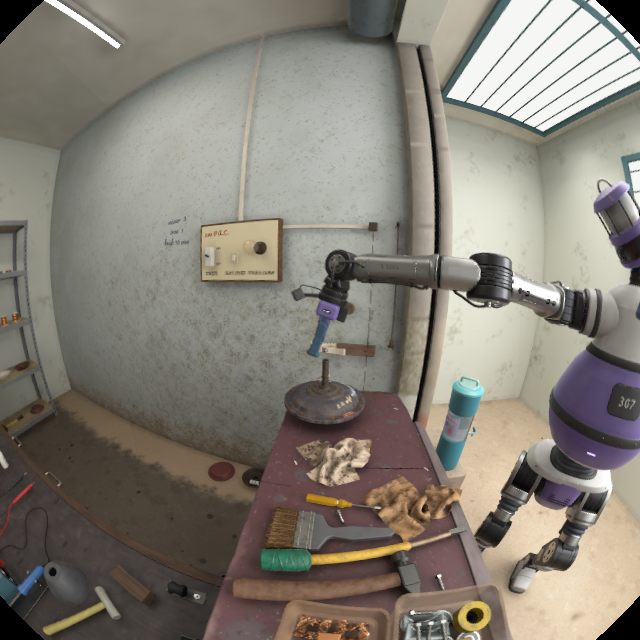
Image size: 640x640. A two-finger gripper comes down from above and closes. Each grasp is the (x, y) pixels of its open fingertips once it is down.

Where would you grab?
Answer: [[127, 595], [141, 578]]

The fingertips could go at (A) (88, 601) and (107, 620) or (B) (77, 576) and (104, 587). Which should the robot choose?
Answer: A

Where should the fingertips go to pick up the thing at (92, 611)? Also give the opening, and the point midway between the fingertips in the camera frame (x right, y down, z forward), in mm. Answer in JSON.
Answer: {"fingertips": [[81, 607], [94, 624]], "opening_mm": 47, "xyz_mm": [-419, 533, 63]}

